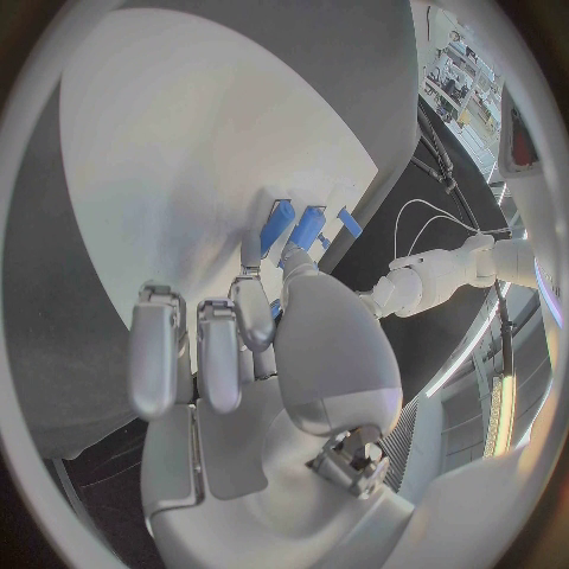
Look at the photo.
farther from viewpoint the surface at (244, 157) vs the surface at (364, 171)	The surface at (364, 171)
the surface at (184, 184) depth	66 millimeters
the surface at (185, 250) vs the surface at (414, 289) nearer camera	The surface at (185, 250)
